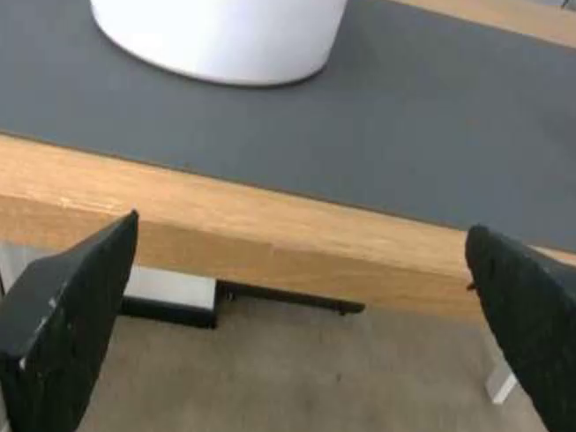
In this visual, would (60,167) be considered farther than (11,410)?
Yes

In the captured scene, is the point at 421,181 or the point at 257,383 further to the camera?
the point at 257,383

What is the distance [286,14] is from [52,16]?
0.583ft

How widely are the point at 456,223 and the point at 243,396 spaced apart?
0.879 metres

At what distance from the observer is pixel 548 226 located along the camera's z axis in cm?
26.9

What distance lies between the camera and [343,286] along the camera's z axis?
218 mm

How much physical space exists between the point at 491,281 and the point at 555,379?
0.026 metres

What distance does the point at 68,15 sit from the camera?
319 millimetres

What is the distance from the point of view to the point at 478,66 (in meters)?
0.452

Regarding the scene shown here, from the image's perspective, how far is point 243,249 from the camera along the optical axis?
206 millimetres

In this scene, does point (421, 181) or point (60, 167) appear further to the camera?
point (421, 181)

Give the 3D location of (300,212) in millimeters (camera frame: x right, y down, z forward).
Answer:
(6, -1, 223)

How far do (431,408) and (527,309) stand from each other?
1139 millimetres

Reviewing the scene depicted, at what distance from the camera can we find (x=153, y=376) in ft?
3.343

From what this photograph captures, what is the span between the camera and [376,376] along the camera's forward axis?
1.165 meters

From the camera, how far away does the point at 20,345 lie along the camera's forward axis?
7.4 centimetres

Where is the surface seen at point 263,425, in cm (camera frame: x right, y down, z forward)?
(-6.0, 37.3, 99.7)

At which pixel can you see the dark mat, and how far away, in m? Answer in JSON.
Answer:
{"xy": [462, 131], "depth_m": 0.332}
